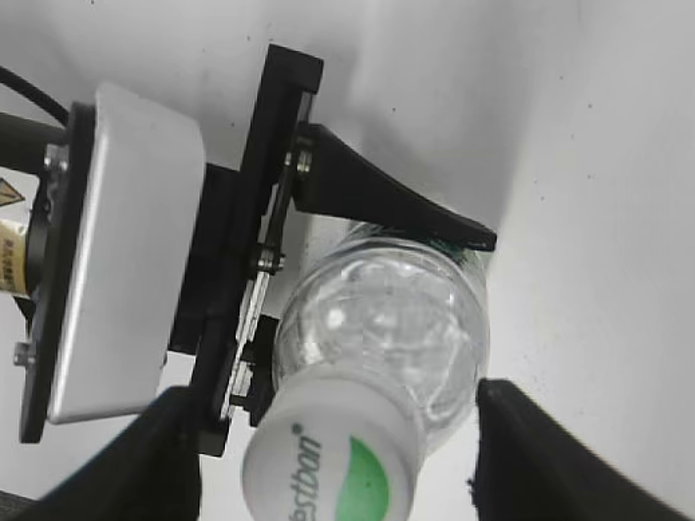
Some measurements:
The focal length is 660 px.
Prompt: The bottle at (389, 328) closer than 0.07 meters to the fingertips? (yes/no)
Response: yes

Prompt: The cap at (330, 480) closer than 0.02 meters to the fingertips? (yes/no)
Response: yes

